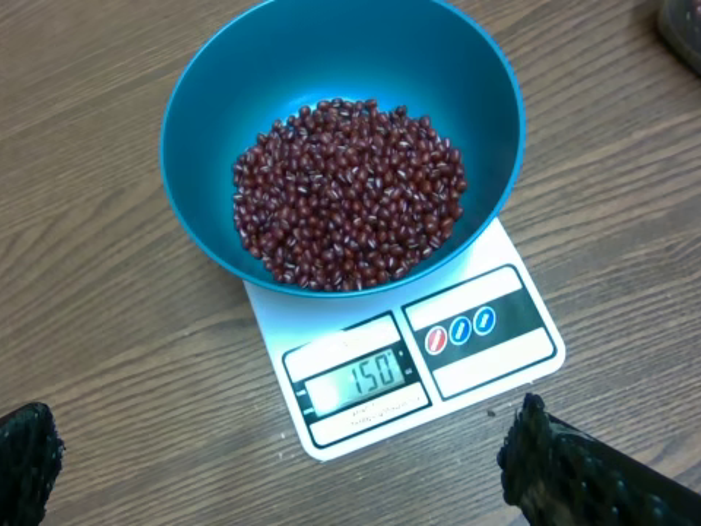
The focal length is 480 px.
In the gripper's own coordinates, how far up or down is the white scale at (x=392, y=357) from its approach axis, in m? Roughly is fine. Down by 0.09 m
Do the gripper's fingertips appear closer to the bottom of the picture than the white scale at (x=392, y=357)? Yes
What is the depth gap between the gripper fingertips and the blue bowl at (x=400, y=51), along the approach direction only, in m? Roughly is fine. 0.22 m
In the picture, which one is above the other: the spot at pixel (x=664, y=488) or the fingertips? The fingertips
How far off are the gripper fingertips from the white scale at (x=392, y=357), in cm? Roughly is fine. 18 cm
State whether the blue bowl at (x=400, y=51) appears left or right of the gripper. Right
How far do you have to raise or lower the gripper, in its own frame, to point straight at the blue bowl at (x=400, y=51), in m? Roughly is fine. Up by 0.06 m
